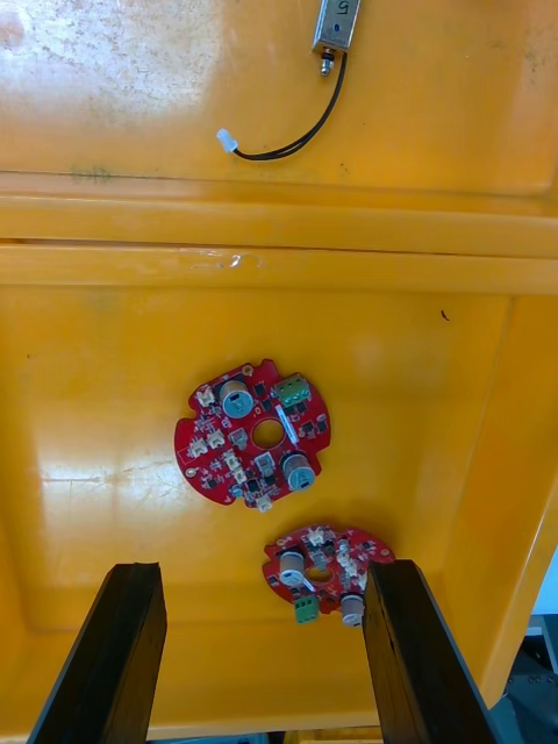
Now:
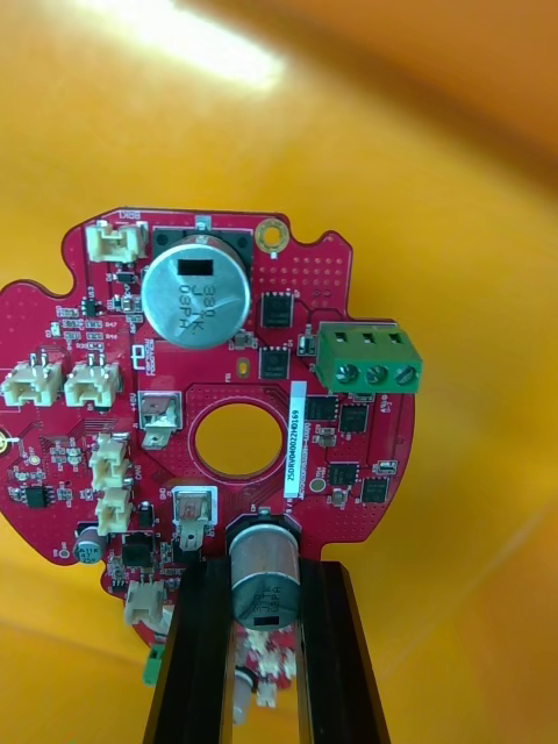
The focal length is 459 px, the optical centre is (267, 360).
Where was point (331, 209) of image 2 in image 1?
[288, 337]
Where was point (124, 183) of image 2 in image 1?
[185, 367]
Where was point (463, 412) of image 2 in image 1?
[403, 399]
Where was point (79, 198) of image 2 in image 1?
[166, 382]
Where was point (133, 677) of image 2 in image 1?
[290, 627]
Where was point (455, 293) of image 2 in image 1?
[367, 347]
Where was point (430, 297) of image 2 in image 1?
[356, 353]
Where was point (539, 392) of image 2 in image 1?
[438, 373]
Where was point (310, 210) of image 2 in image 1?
[278, 341]
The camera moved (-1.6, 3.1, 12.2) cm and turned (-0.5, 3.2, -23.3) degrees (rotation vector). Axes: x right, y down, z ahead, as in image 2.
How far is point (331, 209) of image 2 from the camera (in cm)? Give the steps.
Match in image 1: (288, 337)
Lens distortion: small
Corrected for the turn = (288, 337) rotated by (0.5, -3.2, 23.3) degrees = (271, 338)
Shift in y = 338 - 209 = 129 px
Pixels from centre = 338 - 360 = -22 px
Depth = (focal length * move down - pixels from centre * move ahead) / shift = (459 * 3.1 - (-22) * 12.2) / 129 = (1422.9 - (-268.4)) / 129 = 1691.3 / 129 = 13.1 cm
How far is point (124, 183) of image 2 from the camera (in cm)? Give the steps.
Match in image 1: (185, 367)
Lens distortion: small
Corrected for the turn = (185, 367) rotated by (0.5, -3.2, 23.3) degrees = (164, 325)
Shift in y = 325 - 183 = 142 px
Pixels from centre = 325 - 360 = -35 px
Depth = (focal length * move down - pixels from centre * move ahead) / shift = (459 * 3.1 - (-35) * 12.2) / 142 = (1422.9 - (-427)) / 142 = 1849.9 / 142 = 13.0 cm
